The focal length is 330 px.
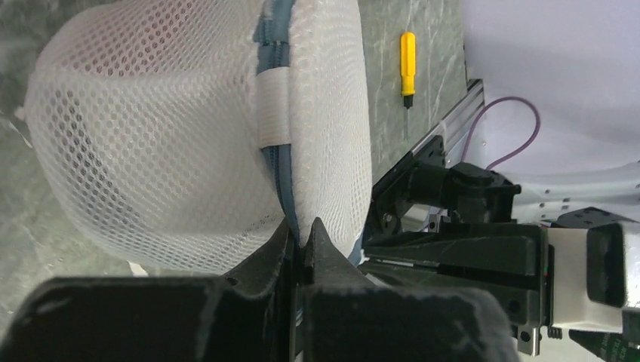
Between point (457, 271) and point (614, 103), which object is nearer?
point (457, 271)

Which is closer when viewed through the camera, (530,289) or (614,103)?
(530,289)

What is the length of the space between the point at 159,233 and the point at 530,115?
2.266 feet

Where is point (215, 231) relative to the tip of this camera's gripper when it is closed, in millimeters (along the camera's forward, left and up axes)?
(1, 42, -5)

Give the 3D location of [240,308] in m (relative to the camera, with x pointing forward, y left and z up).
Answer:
(0.041, 0.010, -0.016)

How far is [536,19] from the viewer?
528mm

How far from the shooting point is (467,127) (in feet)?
2.097

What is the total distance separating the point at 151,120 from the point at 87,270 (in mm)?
180

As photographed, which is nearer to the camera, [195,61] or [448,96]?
[195,61]

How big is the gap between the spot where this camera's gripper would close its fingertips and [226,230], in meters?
0.037

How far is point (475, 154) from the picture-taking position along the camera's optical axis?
689 mm

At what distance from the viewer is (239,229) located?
0.149m

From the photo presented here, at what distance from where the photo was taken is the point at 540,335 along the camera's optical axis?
19.7 cm

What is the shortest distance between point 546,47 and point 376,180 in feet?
1.245

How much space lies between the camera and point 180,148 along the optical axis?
0.437ft

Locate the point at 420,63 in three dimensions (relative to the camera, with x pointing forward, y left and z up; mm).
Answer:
(492, -154, 181)

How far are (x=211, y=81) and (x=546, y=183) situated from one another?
45.1 centimetres

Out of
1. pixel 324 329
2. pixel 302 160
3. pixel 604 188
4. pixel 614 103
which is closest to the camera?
pixel 324 329

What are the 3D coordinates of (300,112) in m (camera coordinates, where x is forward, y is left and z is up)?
(0.117, 0.007, 0.025)

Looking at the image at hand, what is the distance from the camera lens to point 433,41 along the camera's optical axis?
0.505 meters

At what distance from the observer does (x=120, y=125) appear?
0.415ft

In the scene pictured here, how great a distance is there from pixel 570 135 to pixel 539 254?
0.538 metres

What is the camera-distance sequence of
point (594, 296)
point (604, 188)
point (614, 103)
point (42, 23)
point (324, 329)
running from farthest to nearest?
point (614, 103) → point (604, 188) → point (42, 23) → point (594, 296) → point (324, 329)

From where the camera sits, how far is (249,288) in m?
0.070

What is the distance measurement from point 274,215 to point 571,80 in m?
0.629

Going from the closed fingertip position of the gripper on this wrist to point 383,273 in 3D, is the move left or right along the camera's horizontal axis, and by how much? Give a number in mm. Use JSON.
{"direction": "right", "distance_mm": 50}

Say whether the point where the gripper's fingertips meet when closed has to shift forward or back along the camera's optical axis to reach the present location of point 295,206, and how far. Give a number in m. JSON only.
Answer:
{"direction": "back", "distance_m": 0.027}
